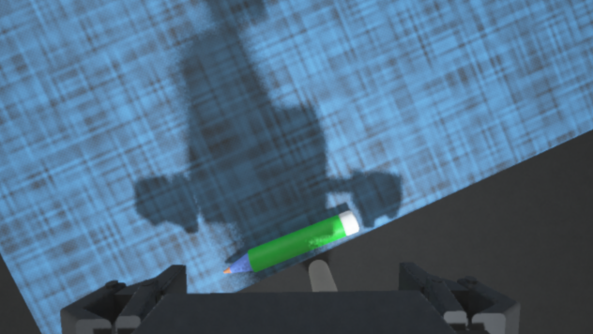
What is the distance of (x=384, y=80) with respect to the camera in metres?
0.174

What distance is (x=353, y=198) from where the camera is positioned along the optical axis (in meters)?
0.176

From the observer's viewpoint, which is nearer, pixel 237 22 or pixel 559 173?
pixel 237 22

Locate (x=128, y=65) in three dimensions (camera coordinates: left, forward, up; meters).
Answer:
(0.110, 0.167, 0.067)

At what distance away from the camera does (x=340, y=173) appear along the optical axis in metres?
0.175

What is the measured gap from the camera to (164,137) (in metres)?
0.170

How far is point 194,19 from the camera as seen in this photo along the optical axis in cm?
16.8

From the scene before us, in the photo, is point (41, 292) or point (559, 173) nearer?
point (41, 292)

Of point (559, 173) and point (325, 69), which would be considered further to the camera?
point (559, 173)

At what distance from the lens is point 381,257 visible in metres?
1.137

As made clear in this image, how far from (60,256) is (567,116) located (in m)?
0.363

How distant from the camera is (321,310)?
6.7 cm

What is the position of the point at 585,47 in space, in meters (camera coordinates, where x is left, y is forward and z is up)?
(-0.206, 0.179, 0.085)

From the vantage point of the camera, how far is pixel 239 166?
0.565 ft

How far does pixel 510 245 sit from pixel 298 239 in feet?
4.713

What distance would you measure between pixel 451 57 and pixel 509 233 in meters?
1.364

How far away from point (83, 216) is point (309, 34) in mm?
193
